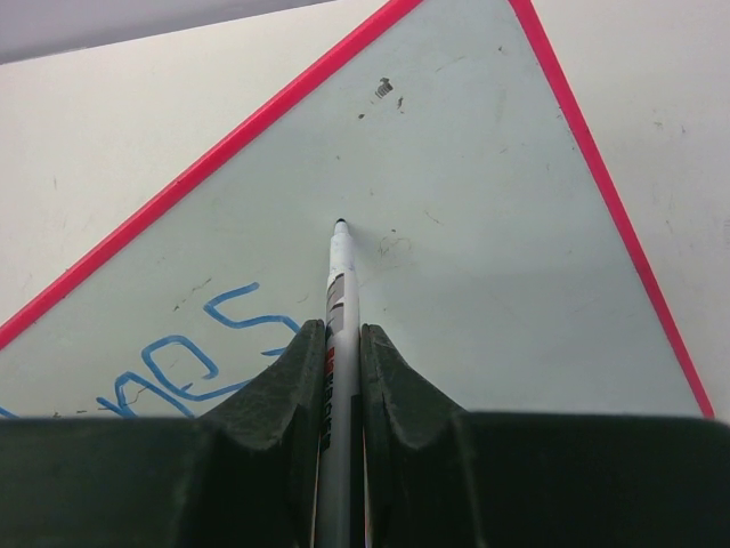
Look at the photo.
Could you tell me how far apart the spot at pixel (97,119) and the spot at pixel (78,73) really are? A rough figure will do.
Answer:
Somewhere around 0.10 m.
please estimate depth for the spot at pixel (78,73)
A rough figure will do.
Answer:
Roughly 0.63 m.
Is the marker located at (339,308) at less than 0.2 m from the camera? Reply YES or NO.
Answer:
YES
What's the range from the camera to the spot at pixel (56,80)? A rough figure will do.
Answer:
0.64 m or so.
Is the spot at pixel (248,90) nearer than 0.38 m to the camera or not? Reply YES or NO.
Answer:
NO
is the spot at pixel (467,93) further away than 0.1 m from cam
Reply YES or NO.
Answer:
YES
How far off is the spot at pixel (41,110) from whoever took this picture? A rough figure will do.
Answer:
0.64 m from the camera.
